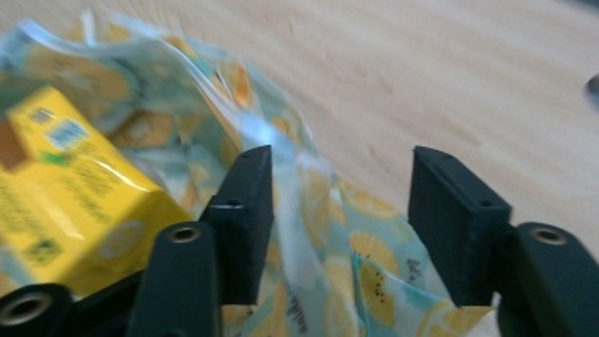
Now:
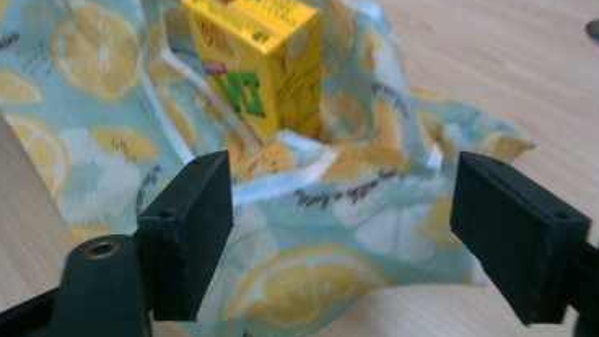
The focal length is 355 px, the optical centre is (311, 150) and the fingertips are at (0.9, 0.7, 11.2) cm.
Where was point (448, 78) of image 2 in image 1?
[407, 167]
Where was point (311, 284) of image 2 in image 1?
out of view
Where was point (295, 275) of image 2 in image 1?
out of view
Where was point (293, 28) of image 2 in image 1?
[104, 227]
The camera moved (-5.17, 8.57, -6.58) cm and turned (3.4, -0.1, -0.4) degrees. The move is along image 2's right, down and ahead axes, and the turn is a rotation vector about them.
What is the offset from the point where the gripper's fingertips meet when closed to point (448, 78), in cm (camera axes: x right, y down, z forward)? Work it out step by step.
Match in image 1: (407, 167)
Lens distortion: small
With the camera's turn undone = (407, 167) rotated by (-3.4, 0.1, 0.4) degrees = (408, 189)
Shift in y = 189 − 78 = 111 px
Pixels from centre = 189 − 150 = 39 px
Depth = (focal length × move down − pixels from centre × move ahead) ÷ shift = (355 × 8.57 − 39 × (-6.58)) ÷ 111 = (3042.35 − (-256.62)) ÷ 111 = 3298.97 ÷ 111 = 29.7 cm
Right of the camera = (x − centre x) × depth ÷ focal length = (448 − 311) × 29.7 ÷ 355 = 11.5 cm
Down from the camera = (y − centre y) × depth ÷ focal length = (78 − 150) × 29.7 ÷ 355 = -6.0 cm
Offset = (right, down, depth) − fingertips = (11.5, -6.0, 29.7) − (0.9, 0.7, 11.2) = (10.6, -6.7, 18.5) cm
Would closing now pinch that exact spot? no
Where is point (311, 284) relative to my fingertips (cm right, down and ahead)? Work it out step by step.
Match in image 1: out of view, so can't triangulate
Estimated depth ≈ 14.1 cm
Right of the camera = (x − centre x) × depth ÷ focal length = (311 − 311) × 14.1 ÷ 355 = 0.0 cm
Down from the camera = (y − centre y) × depth ÷ focal length = (284 − 150) × 14.1 ÷ 355 = 5.3 cm
Offset = (right, down, depth) − fingertips = (0.0, 5.3, 14.1) − (0.9, 0.7, 11.2) = (-0.9, 4.6, 2.9) cm
Would closing now pinch that exact spot? no
